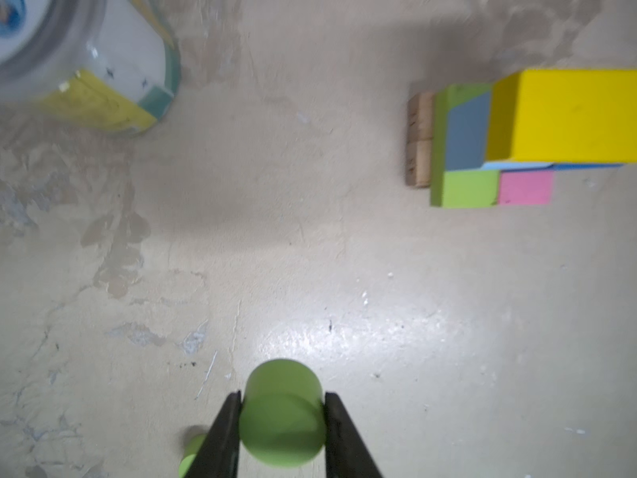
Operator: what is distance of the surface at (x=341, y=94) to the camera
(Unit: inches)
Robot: 7
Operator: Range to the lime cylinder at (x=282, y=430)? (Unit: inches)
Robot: 3
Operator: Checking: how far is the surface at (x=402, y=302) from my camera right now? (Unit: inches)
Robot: 8
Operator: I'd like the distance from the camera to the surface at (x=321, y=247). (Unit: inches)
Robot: 7
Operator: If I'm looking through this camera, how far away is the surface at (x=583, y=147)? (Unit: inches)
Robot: 4
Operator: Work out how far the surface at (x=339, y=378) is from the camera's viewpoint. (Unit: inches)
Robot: 8
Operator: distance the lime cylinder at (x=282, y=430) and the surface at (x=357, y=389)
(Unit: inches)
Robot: 5
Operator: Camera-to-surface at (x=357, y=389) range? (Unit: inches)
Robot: 8
